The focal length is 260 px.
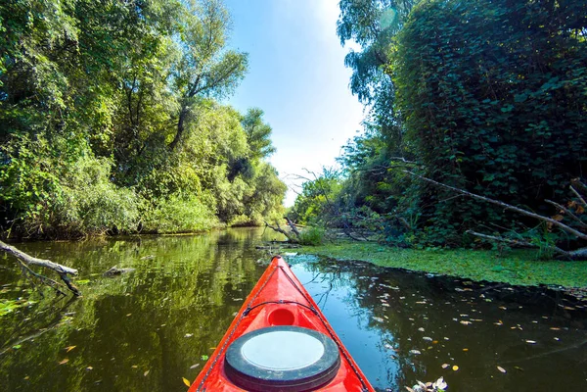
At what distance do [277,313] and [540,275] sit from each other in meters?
4.40

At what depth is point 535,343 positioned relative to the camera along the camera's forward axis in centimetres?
226

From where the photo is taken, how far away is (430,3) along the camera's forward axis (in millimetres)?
6621

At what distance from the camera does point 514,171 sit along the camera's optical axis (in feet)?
19.0

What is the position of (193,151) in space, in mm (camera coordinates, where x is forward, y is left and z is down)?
(15555, 5967, -2649)

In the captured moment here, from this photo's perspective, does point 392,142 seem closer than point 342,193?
Yes

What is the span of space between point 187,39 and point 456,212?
14362 mm

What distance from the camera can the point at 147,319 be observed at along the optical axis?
2852 millimetres

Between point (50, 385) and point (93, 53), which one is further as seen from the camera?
point (93, 53)

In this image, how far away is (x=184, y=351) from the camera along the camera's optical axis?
222cm

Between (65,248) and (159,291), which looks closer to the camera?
(159,291)

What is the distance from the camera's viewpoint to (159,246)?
27.7 ft

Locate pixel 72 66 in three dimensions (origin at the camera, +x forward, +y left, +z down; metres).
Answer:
(6.80, 5.74, -3.37)

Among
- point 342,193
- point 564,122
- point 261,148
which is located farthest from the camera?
point 261,148

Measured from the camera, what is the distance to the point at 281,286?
7.80 feet

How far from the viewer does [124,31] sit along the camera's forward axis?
752cm

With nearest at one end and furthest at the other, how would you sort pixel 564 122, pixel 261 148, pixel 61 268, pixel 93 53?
pixel 61 268 < pixel 564 122 < pixel 93 53 < pixel 261 148

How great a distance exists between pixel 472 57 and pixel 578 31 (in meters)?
1.96

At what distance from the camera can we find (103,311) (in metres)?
3.04

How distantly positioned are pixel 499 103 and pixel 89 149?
11.5 meters

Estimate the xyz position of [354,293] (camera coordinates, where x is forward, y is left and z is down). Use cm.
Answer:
(380, -89, 142)

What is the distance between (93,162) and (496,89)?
11725 mm

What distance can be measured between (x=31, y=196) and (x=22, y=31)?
11.8 feet
